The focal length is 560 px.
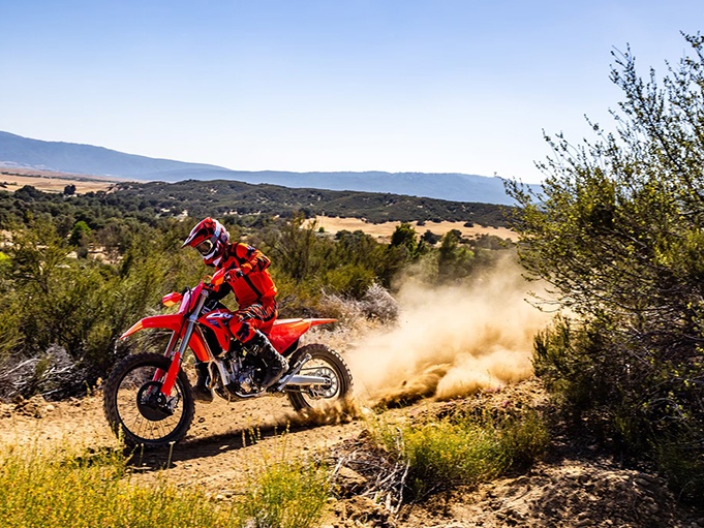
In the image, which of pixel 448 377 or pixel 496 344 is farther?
pixel 496 344

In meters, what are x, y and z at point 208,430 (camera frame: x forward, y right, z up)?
(5.98, -1.52, -1.76)

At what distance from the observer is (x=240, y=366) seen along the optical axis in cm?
554

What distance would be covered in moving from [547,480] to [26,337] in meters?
6.38

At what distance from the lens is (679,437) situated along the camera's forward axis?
14.2ft

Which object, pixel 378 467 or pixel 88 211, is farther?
pixel 88 211

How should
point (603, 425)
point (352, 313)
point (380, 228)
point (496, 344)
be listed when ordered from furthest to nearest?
point (380, 228), point (352, 313), point (496, 344), point (603, 425)

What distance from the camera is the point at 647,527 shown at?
354cm

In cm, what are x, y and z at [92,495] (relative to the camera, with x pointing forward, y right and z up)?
(279, -128, -114)

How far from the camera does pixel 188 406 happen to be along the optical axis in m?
5.24

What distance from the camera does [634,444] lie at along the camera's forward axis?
4.50 metres

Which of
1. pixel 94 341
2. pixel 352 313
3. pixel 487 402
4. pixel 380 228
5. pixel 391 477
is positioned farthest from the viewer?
pixel 380 228

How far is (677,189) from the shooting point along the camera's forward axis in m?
4.82

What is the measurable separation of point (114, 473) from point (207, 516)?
716 mm

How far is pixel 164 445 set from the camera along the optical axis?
5225 mm

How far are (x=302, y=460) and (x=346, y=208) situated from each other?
7200cm

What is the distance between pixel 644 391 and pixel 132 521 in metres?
4.21

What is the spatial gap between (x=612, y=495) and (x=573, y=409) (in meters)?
1.45

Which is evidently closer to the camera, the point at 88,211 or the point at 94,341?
the point at 94,341

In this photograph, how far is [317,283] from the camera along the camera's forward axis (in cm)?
1212

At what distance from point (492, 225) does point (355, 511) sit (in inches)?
1926

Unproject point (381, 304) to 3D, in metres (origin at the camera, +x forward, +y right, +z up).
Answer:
(12.25, 0.65, -0.88)

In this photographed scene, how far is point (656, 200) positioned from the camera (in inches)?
190
